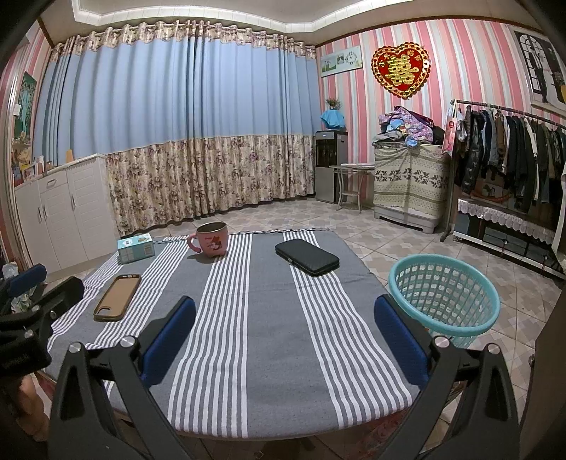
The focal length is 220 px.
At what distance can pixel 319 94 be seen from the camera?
9.597 ft

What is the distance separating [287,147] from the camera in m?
2.894

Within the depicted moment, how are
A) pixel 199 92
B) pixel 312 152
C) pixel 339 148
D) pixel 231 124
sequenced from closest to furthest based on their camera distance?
pixel 199 92
pixel 231 124
pixel 339 148
pixel 312 152

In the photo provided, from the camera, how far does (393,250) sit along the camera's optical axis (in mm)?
1554

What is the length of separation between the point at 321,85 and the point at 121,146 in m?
2.951

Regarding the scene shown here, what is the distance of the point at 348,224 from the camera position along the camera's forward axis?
84.62 inches

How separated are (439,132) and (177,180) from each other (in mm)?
2867

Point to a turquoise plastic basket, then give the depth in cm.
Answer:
(444,295), 41.1 cm

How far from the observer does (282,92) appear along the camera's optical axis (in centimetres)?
258.8

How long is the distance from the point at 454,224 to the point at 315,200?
1.956 m

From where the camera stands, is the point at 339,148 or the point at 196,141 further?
the point at 339,148

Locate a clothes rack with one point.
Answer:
(513, 159)

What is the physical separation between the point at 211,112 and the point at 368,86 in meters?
2.045

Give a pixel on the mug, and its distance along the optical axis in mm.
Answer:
(212,241), 496 mm

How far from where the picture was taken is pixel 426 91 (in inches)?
66.71

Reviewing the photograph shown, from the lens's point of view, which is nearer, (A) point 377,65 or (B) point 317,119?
(A) point 377,65

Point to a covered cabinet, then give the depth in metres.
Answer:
(410,184), 1.840 metres

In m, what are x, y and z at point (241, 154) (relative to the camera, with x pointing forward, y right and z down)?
(2.589, -0.540, -0.976)

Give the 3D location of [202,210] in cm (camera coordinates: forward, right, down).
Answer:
(248.6, -97.8, -26.6)

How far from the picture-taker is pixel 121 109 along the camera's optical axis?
5.064ft

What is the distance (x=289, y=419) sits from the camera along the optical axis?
157 millimetres
